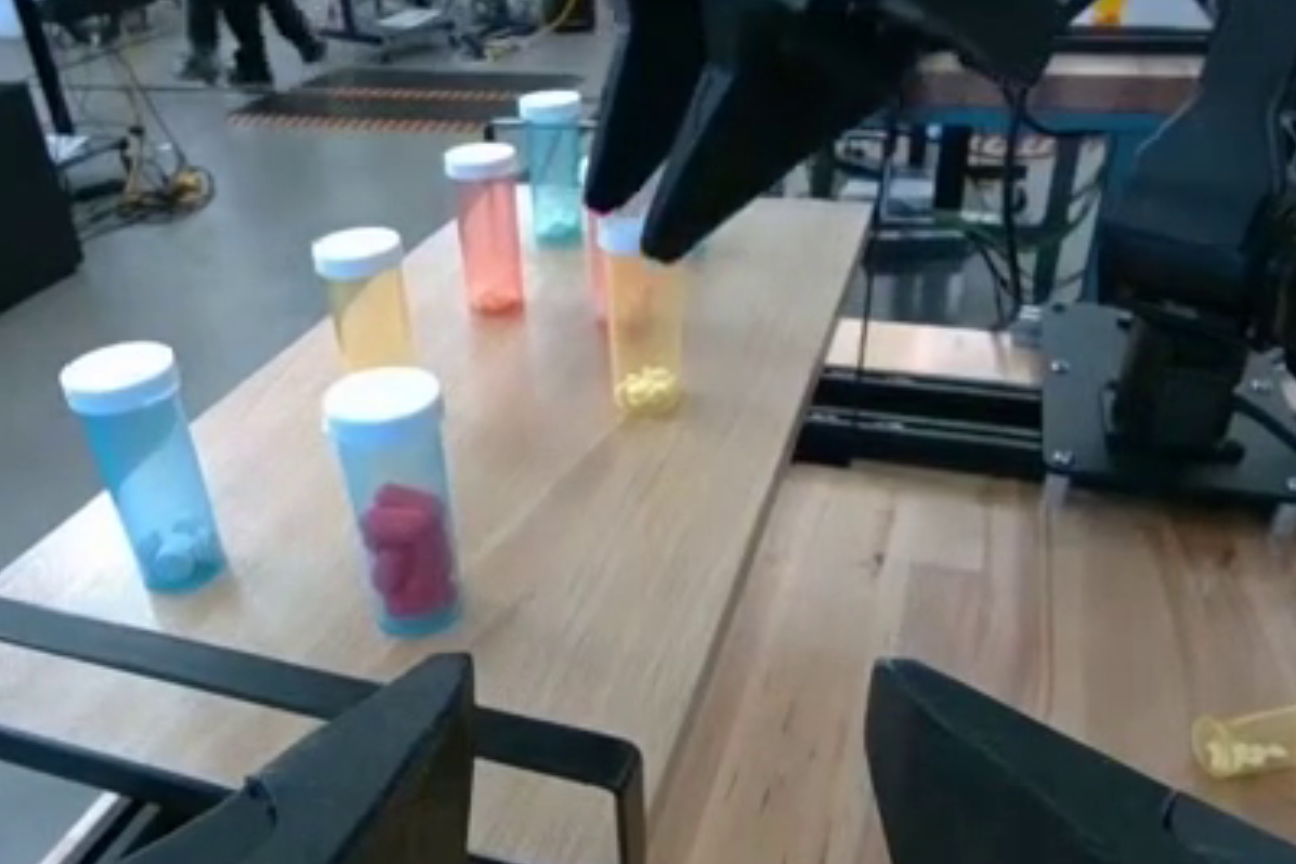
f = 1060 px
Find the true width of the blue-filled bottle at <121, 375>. Around 23 millimetres
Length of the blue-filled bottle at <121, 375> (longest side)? Around 64 millimetres
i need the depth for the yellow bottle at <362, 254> Around 307 millimetres
